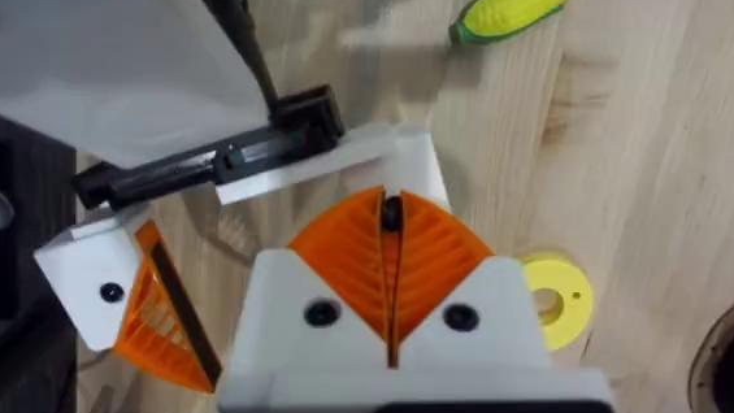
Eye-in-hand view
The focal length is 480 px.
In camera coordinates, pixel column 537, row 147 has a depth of 381 millimeters.
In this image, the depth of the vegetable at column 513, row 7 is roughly 320 millimeters.
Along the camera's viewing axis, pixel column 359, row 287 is 155 millimeters out.
